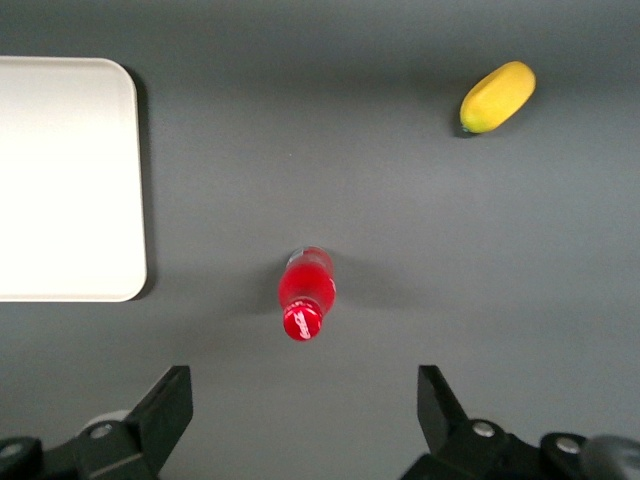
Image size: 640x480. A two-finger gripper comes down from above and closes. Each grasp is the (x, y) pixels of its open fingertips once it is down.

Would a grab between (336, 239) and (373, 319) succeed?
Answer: No

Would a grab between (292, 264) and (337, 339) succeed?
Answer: Yes

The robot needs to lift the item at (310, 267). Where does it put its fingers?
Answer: [[271, 298], [340, 302]]

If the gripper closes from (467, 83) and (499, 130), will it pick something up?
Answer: Yes

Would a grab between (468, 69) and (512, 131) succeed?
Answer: Yes

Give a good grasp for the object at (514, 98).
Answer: [[472, 76], [510, 123]]

